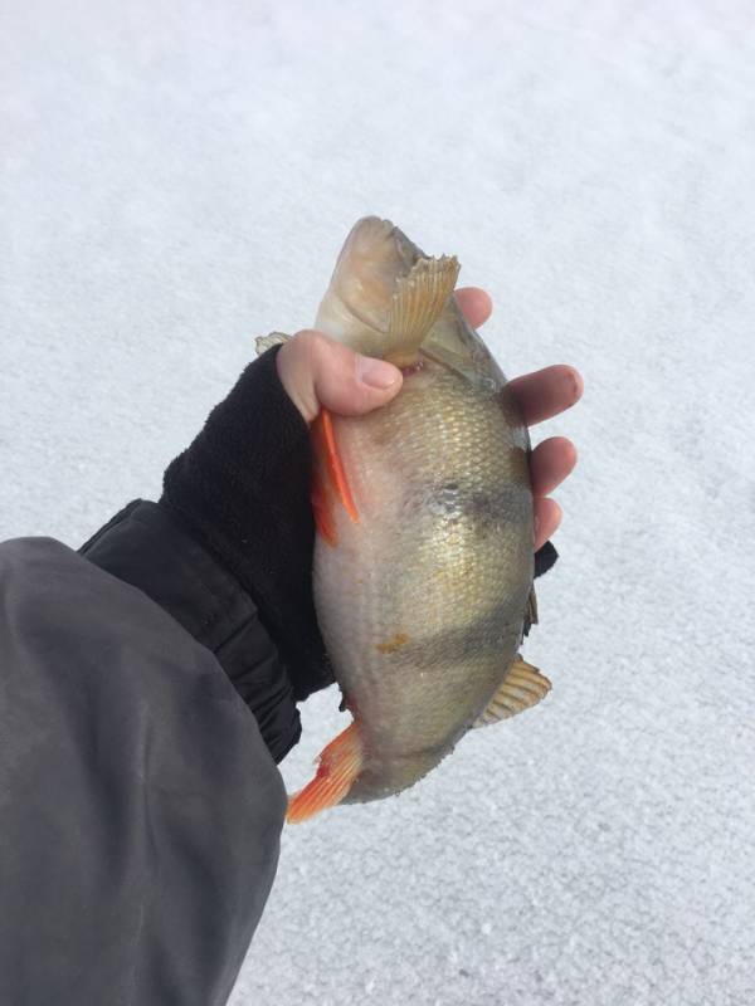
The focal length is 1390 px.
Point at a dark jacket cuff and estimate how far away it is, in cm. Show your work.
Position in the image: (201, 608)
Endpoints: (118, 512), (300, 733)
Size in the image = √((300 - 118)² + (733 - 512)²) = 286 px
Physical size ≈ 9.9 cm
Distance = focal length × physical size / size in the image = 1390 × 9.9 / 286 = 48.1 cm
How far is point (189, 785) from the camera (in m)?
0.39
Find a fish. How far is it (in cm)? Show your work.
Position in the image: (414, 528)
Endpoints: (389, 221), (414, 780)
Size in the image = √((414 - 389)² + (780 - 221)²) = 560 px
Physical size ≈ 18.1 cm
Distance = focal length × physical size / size in the image = 1390 × 18.1 / 560 = 44.9 cm
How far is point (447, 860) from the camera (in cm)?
55.3
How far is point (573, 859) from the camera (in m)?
0.56
